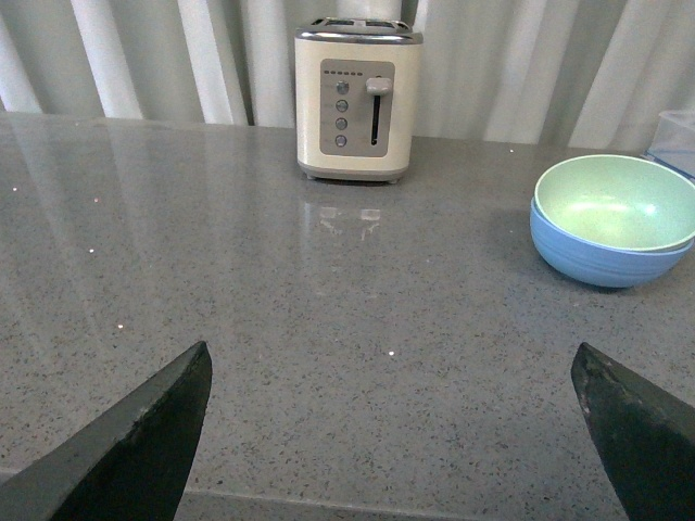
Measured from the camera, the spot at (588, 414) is 9.4 centimeters away.
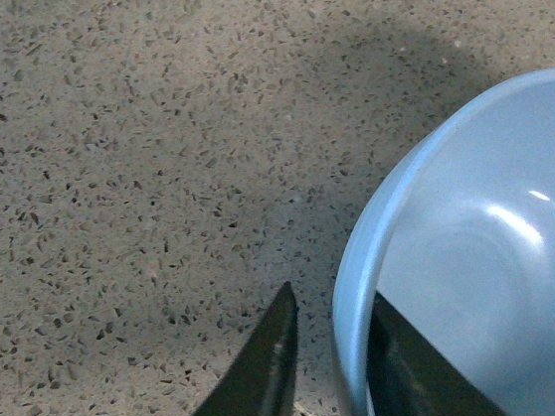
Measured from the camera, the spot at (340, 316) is 8.4 centimeters away.
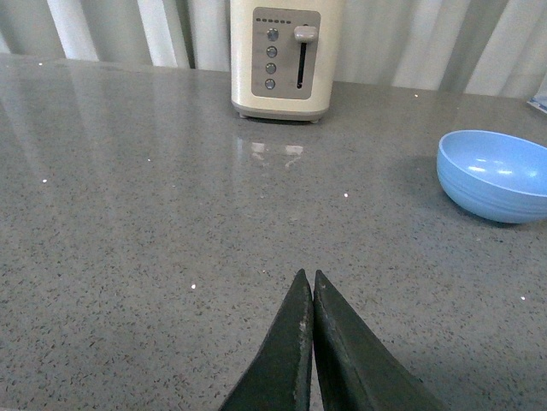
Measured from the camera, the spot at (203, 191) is 37.9 centimeters away.
